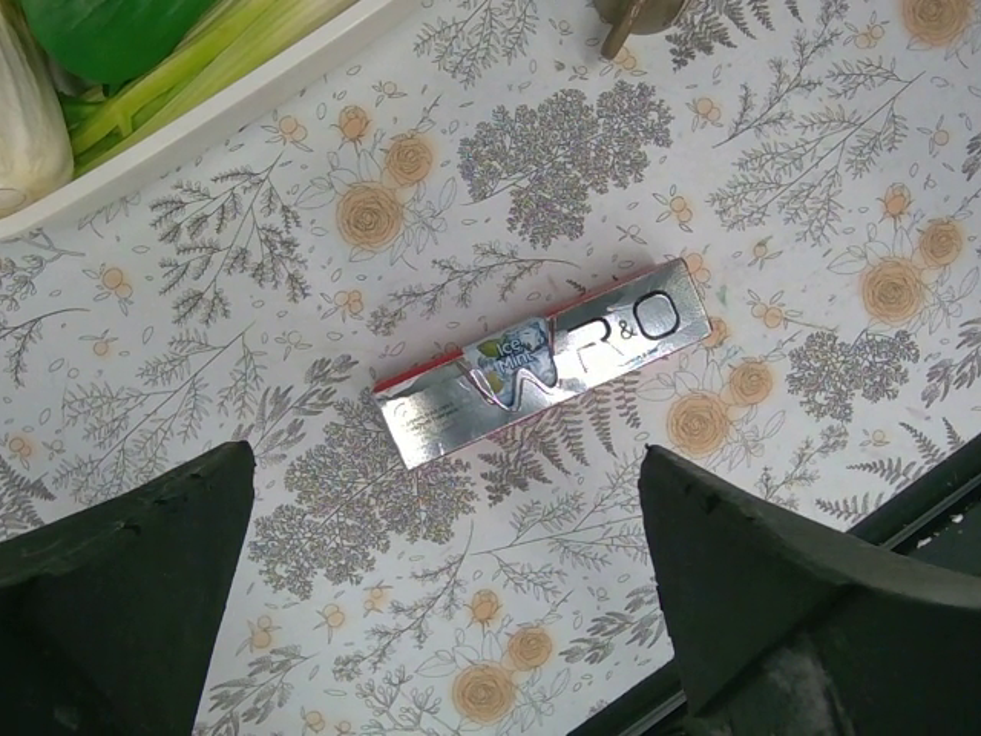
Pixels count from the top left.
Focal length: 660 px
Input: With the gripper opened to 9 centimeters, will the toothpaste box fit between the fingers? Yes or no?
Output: yes
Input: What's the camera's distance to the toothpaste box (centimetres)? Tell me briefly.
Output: 36.1 centimeters from the camera.
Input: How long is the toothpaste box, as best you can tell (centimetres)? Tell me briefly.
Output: Around 18.6 centimeters, longest side.
